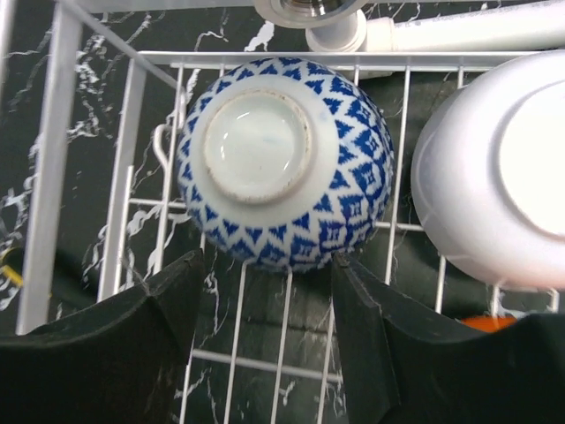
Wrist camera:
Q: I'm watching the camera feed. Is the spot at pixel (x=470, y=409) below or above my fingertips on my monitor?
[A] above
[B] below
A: B
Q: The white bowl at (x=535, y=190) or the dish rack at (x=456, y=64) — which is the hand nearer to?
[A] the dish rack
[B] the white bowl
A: B
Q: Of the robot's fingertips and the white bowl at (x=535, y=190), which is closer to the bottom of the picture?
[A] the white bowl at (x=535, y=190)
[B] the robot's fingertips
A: B
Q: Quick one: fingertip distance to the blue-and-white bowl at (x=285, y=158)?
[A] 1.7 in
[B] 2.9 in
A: A
